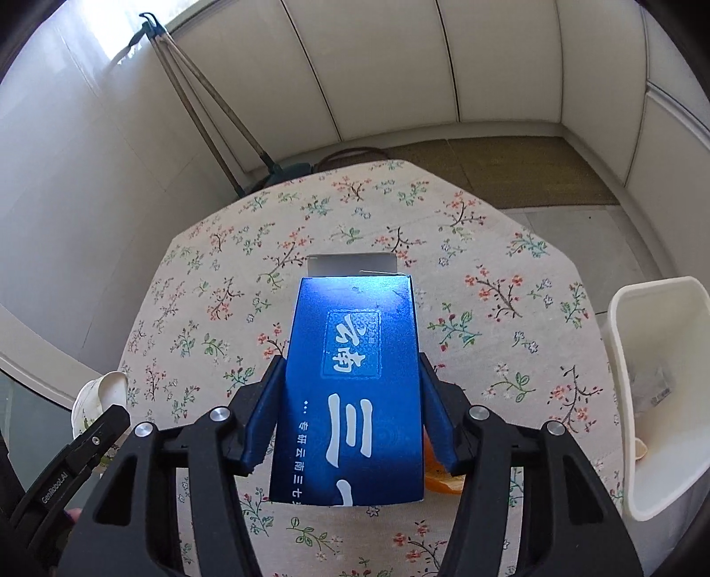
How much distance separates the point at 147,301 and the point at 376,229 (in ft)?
1.292

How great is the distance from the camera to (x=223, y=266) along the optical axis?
32.5cm

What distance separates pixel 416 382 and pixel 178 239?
513 mm

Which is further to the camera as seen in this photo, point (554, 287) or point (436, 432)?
point (554, 287)

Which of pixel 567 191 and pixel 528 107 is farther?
pixel 528 107

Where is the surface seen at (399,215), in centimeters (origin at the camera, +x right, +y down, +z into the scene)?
(5.5, -8.7, 29.1)

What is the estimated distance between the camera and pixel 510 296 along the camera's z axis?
203 millimetres

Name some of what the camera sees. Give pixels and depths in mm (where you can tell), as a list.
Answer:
- table [488, 248]: 240 mm
- white bin [656, 399]
- blue carton [355, 391]: 97 mm
- orange peel [439, 479]: 134 mm

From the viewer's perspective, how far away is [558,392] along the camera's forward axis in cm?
14.9

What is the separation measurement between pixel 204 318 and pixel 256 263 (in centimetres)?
9.2

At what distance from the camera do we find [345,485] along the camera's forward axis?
0.076 meters

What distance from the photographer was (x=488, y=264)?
0.747 ft

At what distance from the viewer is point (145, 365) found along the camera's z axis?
29.2 cm

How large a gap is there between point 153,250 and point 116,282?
136 millimetres

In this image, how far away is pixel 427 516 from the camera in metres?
0.135

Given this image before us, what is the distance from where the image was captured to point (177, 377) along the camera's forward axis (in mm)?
265

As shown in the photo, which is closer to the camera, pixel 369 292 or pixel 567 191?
pixel 369 292

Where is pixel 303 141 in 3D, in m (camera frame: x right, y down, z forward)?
(-0.156, -0.516, 0.821)
